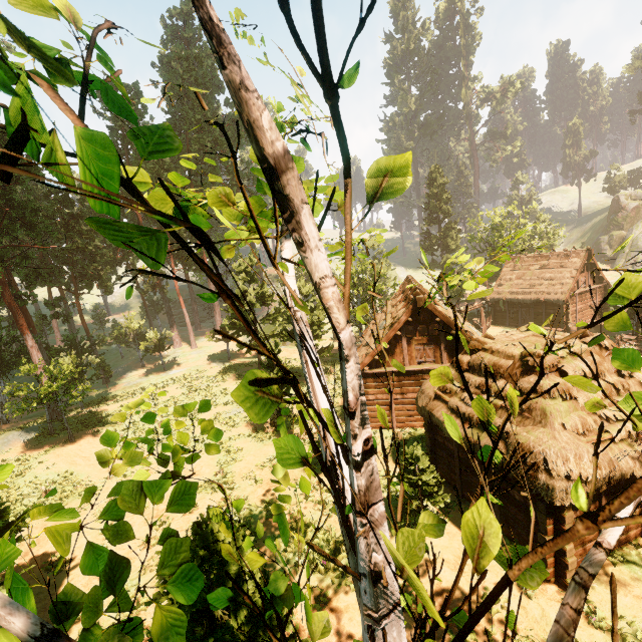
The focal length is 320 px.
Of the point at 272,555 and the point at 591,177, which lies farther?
the point at 591,177

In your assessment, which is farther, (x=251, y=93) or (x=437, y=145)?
(x=437, y=145)

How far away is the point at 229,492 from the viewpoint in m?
16.1

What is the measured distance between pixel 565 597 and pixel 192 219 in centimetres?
483

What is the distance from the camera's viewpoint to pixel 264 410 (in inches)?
43.9

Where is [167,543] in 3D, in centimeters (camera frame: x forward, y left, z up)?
(230, 110, -159)

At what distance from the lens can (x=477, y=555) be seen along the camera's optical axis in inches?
60.7

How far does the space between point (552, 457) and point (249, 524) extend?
11.7 meters

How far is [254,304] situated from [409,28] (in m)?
91.0

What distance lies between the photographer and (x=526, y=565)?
1.33 m

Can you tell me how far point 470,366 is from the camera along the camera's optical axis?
42.6 feet

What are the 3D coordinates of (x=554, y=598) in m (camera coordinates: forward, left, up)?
(9.38, -6.82, -8.11)

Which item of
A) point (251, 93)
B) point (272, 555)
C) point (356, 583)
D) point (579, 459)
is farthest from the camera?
point (272, 555)

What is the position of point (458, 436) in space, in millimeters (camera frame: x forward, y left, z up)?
(2031, -873, -733)

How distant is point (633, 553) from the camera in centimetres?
1027

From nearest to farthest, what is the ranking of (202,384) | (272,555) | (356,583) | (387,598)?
(387,598) < (356,583) < (272,555) < (202,384)

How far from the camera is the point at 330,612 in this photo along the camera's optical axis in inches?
392

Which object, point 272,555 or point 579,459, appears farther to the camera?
point 272,555

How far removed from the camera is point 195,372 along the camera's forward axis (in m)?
35.9

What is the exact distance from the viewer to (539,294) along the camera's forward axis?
1348 inches

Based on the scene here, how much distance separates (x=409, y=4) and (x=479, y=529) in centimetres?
11254

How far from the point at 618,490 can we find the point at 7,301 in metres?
36.6

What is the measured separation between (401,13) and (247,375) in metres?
109
